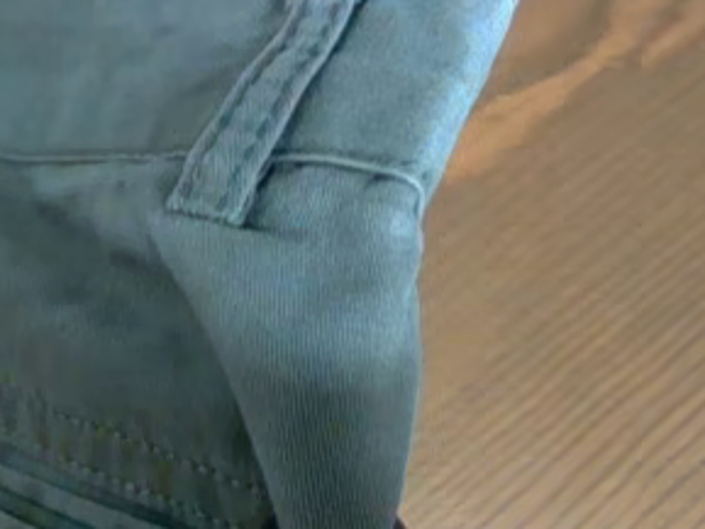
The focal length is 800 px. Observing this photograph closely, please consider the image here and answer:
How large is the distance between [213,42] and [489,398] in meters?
0.122

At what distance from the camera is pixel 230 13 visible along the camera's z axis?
0.221 m

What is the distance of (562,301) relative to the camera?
22.8 centimetres

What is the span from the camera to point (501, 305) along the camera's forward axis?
22.3 centimetres

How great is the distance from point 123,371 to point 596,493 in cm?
12.8

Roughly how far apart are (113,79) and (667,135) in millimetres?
168

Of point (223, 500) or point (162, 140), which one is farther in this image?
point (162, 140)

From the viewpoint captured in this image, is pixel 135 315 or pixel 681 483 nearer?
pixel 135 315

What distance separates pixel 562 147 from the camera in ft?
0.795

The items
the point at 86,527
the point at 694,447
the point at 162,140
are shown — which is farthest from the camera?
the point at 694,447

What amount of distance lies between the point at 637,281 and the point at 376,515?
0.172 meters

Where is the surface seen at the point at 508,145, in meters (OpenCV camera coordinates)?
(0.047, -0.036, 0.239)

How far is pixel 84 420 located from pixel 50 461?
0.012 meters

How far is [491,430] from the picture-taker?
0.697ft

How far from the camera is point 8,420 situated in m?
0.179

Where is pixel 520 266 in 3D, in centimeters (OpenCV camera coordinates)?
(4.8, 0.1, 22.8)

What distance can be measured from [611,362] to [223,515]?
117 mm

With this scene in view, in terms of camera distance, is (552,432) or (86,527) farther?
(552,432)

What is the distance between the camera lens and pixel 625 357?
0.226 meters

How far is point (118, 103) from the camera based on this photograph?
203 millimetres

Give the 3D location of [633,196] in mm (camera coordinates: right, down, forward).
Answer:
(85, -21, 242)

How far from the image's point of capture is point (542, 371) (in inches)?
8.67

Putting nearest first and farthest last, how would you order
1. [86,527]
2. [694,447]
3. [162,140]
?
[86,527]
[162,140]
[694,447]
